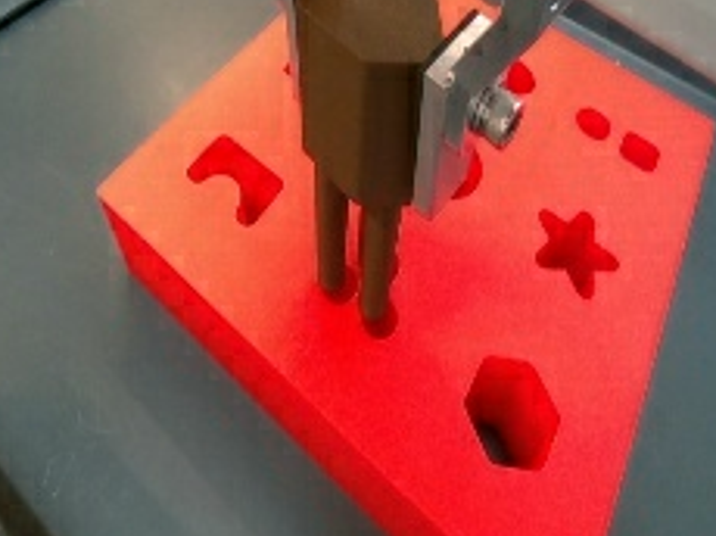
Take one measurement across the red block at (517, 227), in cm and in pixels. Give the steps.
True size ≈ 23.9 cm
Opposite edges: (303, 442), (655, 90)
Size in the image = √((655 − 303)² + (442 − 90)²) = 498 px
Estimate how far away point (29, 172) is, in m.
0.282
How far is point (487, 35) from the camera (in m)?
0.108
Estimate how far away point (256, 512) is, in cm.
20.6
